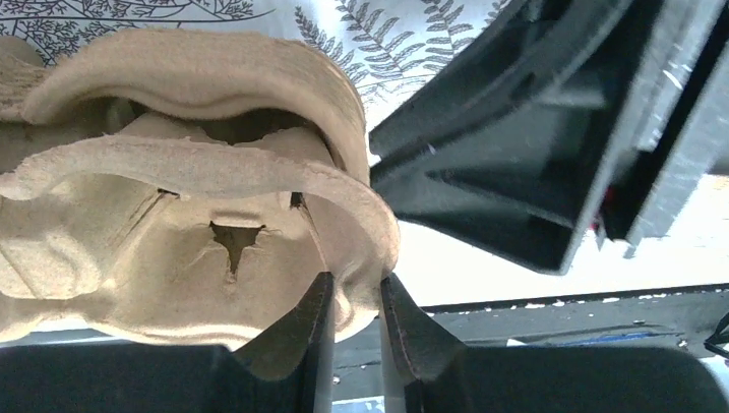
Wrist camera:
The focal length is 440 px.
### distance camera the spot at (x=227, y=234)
~17.0 centimeters

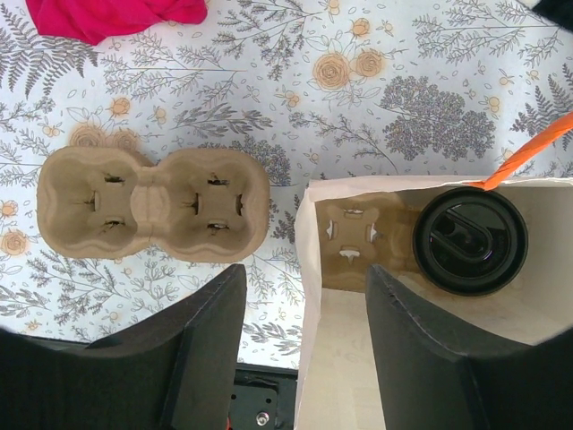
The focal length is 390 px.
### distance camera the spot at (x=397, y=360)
~9.5 centimeters

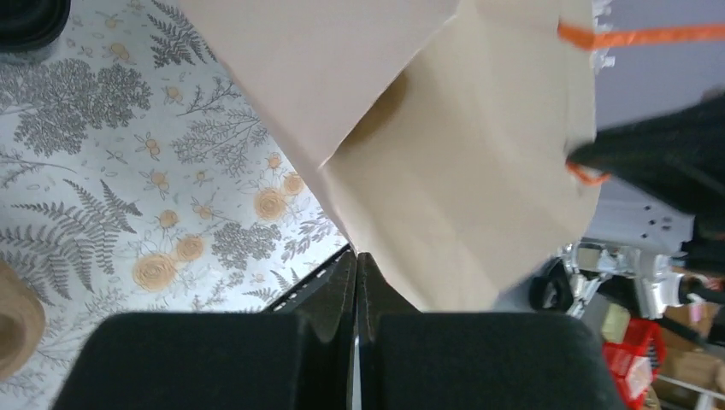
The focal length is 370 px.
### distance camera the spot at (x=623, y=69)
~60.8 centimeters

